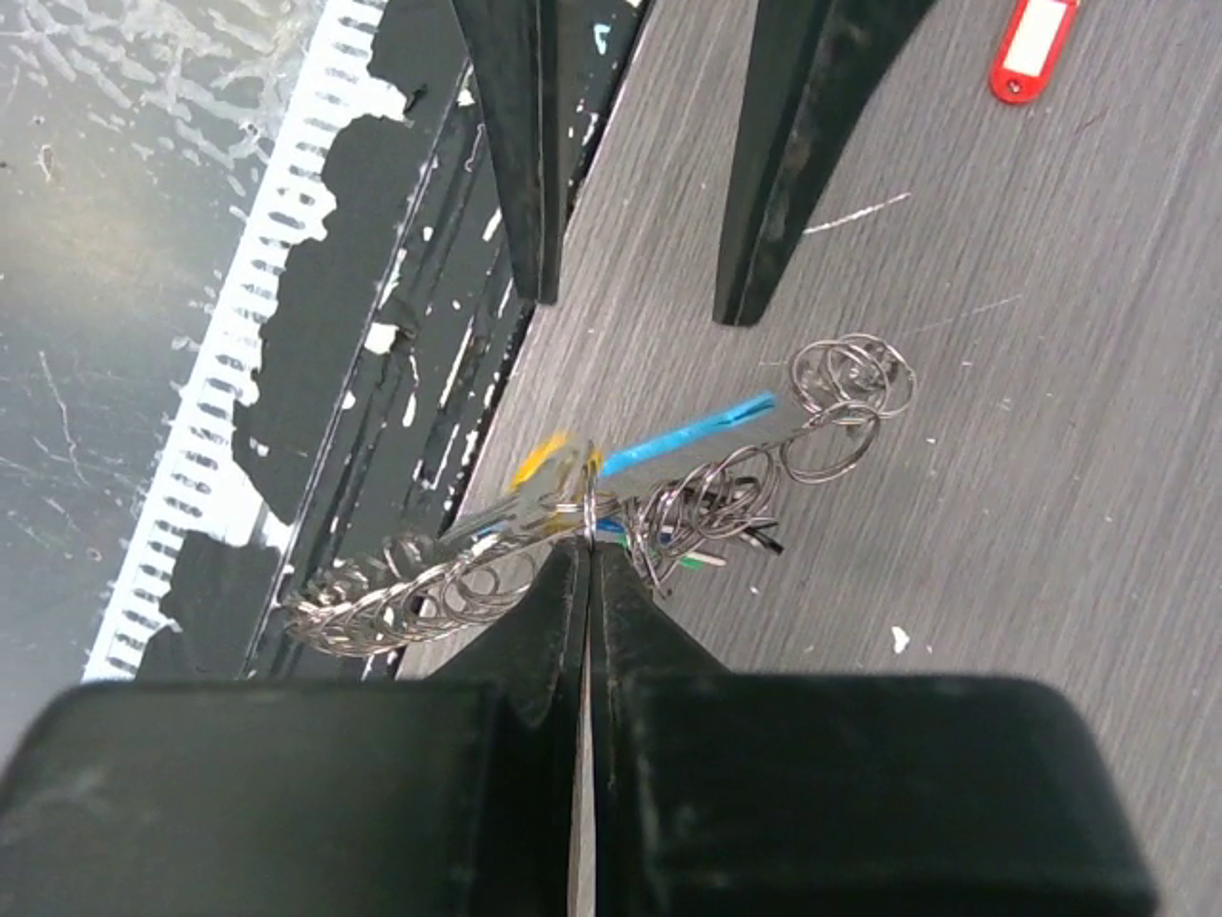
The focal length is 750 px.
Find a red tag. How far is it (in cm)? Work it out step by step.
Pixel: (1028, 56)
Endpoints: (1005, 37), (1057, 57)
Apparent size = sqrt((1057 - 1005)^2 + (57 - 37)^2) = 56 px
Physical size: about 2.2 cm
Depth = focal length * physical size / apparent size = 750 * 2.2 / 56 = 29.5 cm
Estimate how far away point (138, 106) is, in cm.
32.2
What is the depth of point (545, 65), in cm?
8.5
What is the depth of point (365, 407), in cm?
32.0
